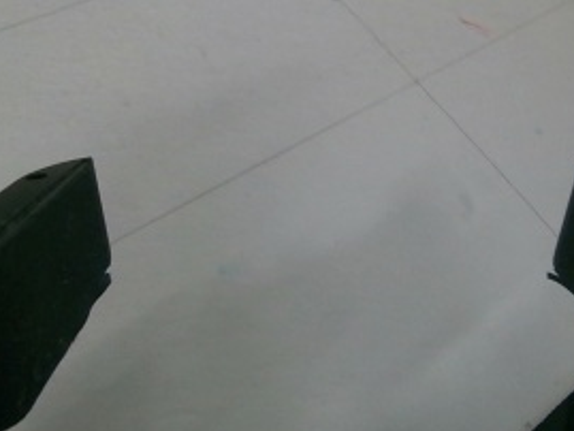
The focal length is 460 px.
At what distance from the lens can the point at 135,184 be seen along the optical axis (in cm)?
13.8

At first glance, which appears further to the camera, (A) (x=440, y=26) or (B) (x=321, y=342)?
(A) (x=440, y=26)

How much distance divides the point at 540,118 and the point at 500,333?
81mm

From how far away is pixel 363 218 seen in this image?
13.9 centimetres

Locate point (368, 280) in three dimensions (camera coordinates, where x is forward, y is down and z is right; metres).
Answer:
(0.131, 0.019, 0.023)

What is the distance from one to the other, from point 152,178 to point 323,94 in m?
0.063

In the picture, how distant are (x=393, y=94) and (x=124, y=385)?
12.2cm

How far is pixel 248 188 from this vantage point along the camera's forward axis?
5.54 inches

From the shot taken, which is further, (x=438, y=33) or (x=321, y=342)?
(x=438, y=33)

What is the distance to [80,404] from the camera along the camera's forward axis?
0.112 metres

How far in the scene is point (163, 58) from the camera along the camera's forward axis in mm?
159

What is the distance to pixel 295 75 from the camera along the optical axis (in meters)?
0.160

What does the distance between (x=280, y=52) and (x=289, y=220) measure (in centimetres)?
6.6

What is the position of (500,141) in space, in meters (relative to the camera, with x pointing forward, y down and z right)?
(0.155, -0.025, 0.073)

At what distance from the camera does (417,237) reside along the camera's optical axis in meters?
0.138

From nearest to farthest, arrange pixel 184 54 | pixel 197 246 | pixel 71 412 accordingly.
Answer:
1. pixel 71 412
2. pixel 197 246
3. pixel 184 54

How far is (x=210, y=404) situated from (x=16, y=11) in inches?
5.84

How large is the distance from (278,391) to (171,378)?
27 mm

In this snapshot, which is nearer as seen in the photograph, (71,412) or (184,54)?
(71,412)

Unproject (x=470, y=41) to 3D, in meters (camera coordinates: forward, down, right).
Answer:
(0.174, -0.066, 0.070)

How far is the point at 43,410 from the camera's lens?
0.363ft

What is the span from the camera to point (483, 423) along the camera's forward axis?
11.7cm

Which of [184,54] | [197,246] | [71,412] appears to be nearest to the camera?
[71,412]
